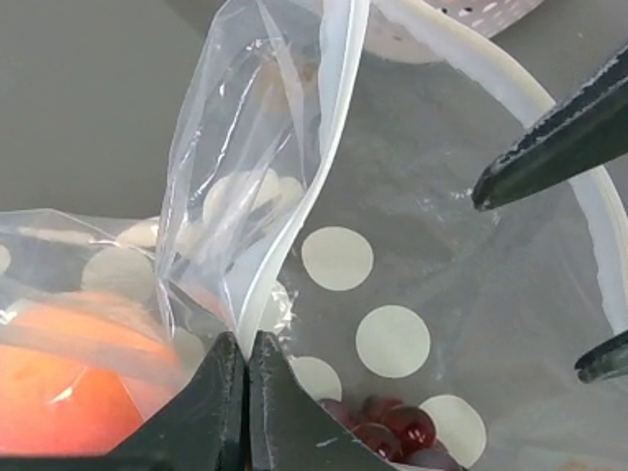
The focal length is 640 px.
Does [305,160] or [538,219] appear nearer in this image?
[305,160]

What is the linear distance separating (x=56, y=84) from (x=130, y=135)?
0.049 m

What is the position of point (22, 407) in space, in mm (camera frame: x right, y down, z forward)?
(-101, 60, 210)

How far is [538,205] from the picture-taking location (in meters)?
0.297

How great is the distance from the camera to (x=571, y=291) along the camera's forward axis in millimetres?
291

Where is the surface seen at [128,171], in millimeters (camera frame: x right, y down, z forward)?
(-90, -31, 304)

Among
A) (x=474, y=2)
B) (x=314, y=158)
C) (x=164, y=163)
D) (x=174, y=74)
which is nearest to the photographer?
(x=314, y=158)

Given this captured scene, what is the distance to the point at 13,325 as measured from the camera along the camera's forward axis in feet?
0.850

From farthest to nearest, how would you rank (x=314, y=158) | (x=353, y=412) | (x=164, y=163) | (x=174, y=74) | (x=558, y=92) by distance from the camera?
(x=558, y=92)
(x=174, y=74)
(x=164, y=163)
(x=353, y=412)
(x=314, y=158)

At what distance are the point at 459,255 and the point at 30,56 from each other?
23.8cm

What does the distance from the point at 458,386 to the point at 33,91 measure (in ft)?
0.818

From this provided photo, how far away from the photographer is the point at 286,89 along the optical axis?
0.158m

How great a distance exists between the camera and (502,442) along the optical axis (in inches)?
10.83

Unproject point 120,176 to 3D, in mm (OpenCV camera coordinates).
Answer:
(-93, -29, 303)

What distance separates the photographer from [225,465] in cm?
7.8

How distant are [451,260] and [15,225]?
201 mm

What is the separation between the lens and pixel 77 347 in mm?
224

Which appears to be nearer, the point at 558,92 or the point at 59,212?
the point at 59,212

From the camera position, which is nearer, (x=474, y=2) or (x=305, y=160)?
(x=305, y=160)

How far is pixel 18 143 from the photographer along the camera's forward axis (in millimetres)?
302

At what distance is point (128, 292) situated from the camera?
0.273m

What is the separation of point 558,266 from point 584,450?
7.8 cm

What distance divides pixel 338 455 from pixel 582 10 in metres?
0.368
